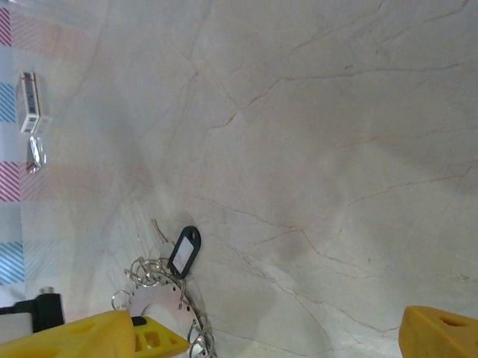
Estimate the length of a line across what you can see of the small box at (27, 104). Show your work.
Actual size ≈ 10.3 cm
Endpoints: (23, 71), (31, 134)
Size in pixels = sqrt((31 - 23)^2 + (134 - 71)^2) = 64 px
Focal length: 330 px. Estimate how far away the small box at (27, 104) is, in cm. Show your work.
Distance from the camera = focal length * actual size / size in pixels = 330 * 10.3 / 64 = 53.1 cm
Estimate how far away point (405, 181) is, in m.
0.14
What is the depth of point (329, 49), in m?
0.17
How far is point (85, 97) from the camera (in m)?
0.40
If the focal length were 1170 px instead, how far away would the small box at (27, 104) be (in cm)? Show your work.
Distance from the camera = focal length * actual size / size in pixels = 1170 * 10.3 / 64 = 188.3 cm
